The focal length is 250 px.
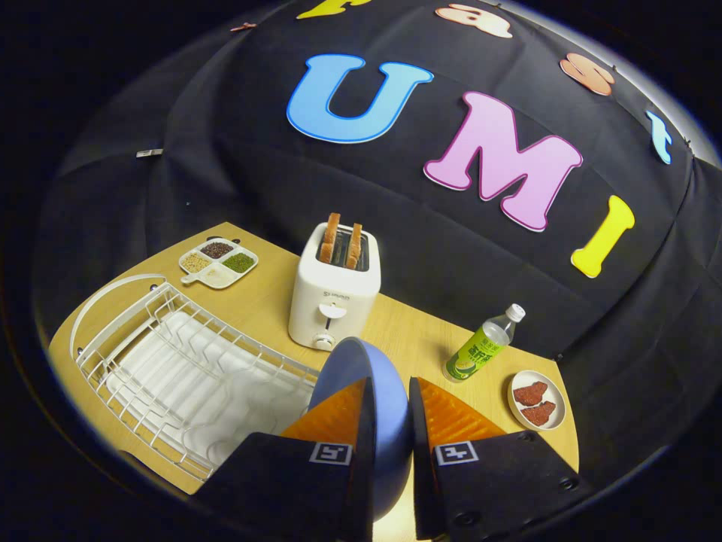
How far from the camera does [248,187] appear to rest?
59.8 cm

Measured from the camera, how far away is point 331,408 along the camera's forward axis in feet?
0.325

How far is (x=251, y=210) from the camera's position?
632 millimetres

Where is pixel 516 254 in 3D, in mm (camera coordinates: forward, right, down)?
(539, 393, -54)

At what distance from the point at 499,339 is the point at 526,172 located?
43.7 centimetres

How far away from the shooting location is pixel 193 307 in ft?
0.984

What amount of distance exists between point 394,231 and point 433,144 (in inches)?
10.05

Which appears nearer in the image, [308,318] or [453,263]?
[308,318]

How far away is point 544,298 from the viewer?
582 millimetres

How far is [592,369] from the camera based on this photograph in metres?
0.533

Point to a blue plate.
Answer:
(359, 369)

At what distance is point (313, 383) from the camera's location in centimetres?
33.1

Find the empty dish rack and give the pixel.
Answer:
(186, 376)

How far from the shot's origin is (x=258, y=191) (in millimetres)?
598

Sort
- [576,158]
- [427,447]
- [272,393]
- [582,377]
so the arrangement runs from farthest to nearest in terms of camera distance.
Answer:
[582,377], [576,158], [272,393], [427,447]

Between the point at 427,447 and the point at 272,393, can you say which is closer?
the point at 427,447

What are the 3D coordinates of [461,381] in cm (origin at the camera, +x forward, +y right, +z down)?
(40.5, 18.9, 24.7)

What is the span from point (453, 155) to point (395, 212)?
20.5 cm

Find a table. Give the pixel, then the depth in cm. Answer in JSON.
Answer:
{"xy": [262, 301], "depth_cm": 45.9}

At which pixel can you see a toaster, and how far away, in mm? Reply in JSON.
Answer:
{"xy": [335, 290], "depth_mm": 324}

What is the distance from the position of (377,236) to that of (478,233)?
246mm
